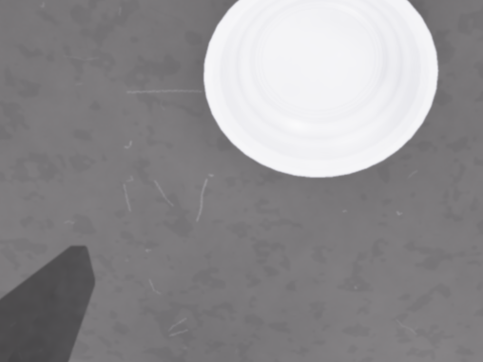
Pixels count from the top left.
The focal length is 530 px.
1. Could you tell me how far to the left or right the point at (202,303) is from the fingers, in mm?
51 millimeters left
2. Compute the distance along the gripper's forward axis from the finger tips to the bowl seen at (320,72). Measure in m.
0.107 meters
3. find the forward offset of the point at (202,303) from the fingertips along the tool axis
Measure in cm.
11.6 centimeters
